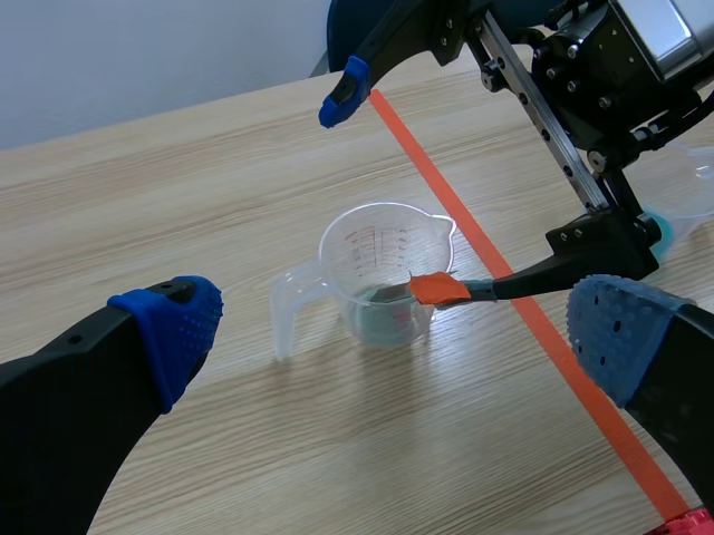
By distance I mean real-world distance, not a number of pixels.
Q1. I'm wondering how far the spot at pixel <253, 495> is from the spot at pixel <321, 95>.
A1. That's roughly 476 millimeters.

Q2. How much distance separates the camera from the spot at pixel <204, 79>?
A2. Its depth is about 1054 millimeters.

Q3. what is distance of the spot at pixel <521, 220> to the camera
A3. 431 millimeters, roughly.

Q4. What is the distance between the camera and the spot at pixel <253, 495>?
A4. I'd say 295 millimeters.

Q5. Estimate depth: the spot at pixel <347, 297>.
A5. I'd estimate 297 millimeters.

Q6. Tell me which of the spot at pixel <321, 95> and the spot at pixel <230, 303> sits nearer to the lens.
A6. I'd say the spot at pixel <230, 303>.

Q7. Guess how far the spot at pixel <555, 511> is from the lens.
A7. That's 282 millimeters.

